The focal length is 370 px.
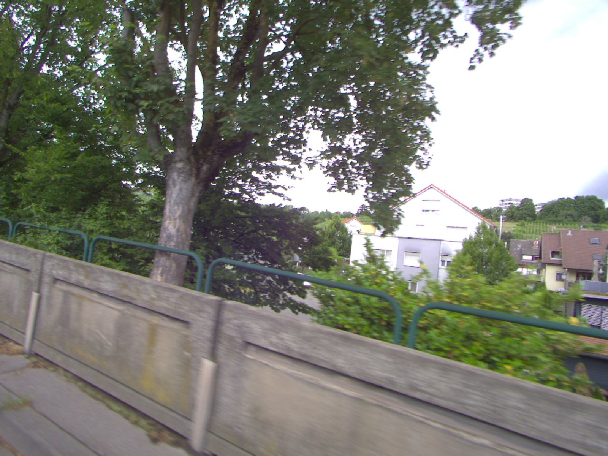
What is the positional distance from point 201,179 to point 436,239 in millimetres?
35179

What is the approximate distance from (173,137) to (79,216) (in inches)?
136

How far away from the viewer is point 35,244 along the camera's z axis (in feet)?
25.6

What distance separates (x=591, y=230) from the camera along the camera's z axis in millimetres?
63193

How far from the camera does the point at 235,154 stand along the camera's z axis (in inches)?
266

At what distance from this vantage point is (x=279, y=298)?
9.77 m

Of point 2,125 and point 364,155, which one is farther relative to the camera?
point 2,125

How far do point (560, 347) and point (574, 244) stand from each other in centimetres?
6957

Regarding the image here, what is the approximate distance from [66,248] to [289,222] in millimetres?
5433

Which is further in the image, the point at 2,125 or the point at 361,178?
the point at 2,125

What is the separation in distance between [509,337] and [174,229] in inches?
202

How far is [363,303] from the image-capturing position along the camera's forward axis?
16.3 feet

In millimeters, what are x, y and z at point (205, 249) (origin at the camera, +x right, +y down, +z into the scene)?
(-2356, 487, 8838)

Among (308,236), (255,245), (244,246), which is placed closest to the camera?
(255,245)

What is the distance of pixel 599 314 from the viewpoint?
85.8 ft

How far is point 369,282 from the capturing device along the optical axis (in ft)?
17.7

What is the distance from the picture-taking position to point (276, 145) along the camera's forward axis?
648 centimetres

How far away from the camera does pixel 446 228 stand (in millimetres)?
38256

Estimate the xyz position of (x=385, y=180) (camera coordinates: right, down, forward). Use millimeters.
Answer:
(1259, -704, 5939)

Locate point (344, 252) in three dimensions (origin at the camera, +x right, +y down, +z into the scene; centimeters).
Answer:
(516, 312, 4889)

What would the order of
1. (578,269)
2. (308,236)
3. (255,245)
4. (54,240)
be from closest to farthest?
(54,240)
(255,245)
(308,236)
(578,269)

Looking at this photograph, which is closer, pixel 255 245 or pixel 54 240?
pixel 54 240

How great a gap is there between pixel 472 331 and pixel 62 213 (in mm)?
9323
